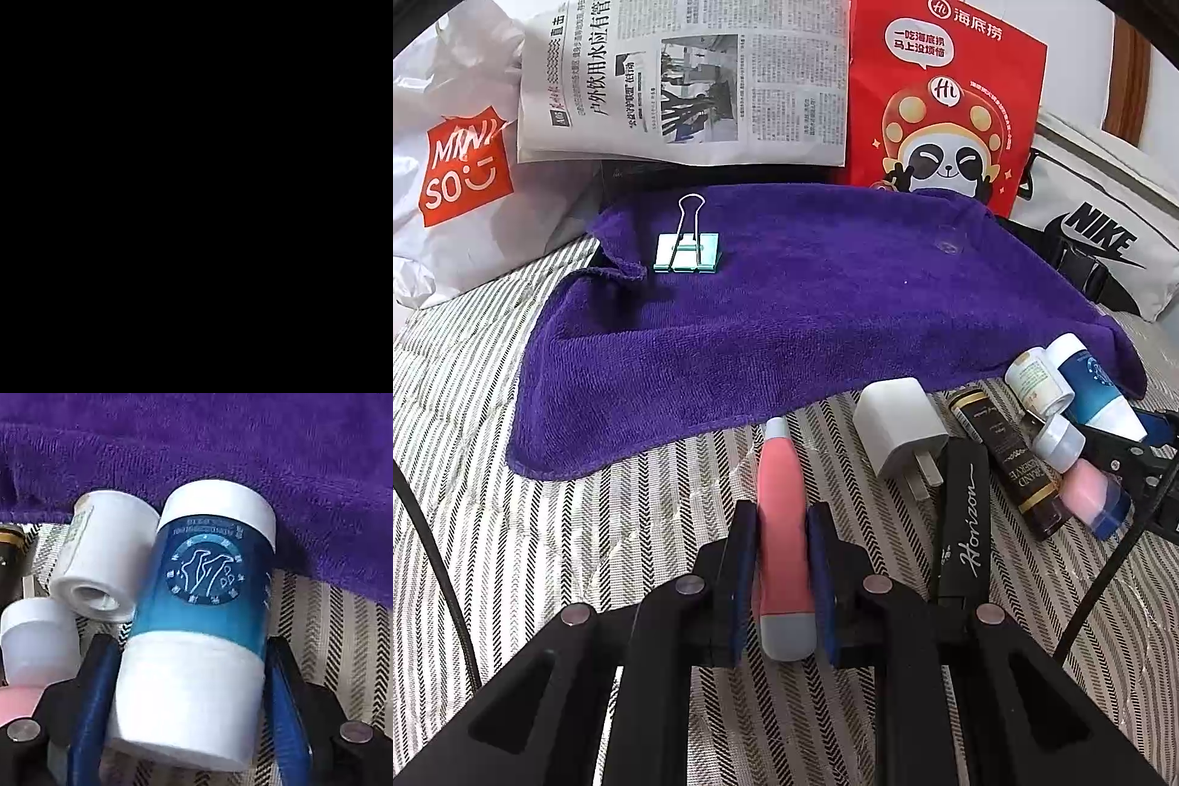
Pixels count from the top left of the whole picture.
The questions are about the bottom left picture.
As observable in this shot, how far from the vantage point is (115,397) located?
0.649 feet

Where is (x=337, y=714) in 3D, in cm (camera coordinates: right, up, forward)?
(2.9, -2.7, 8.6)

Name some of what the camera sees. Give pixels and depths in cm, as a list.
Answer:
- blue-white bottle (198, 614): 10.1 cm

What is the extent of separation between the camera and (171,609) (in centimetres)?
10.2

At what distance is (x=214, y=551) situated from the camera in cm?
10.9

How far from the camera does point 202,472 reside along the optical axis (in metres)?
0.124

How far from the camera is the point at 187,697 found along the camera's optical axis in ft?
0.301

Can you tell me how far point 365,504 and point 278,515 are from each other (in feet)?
0.084

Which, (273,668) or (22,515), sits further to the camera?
(22,515)

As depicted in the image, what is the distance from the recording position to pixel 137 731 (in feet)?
0.295

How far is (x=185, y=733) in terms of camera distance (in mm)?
89

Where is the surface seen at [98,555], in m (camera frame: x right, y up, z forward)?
(-0.027, 0.009, 0.119)

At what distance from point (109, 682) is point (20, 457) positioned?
0.084m

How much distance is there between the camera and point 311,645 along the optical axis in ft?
0.430

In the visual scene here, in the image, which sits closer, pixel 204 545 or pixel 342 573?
pixel 204 545

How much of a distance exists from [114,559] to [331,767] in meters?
0.078

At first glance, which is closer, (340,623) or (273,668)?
(273,668)

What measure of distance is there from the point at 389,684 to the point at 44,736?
99mm
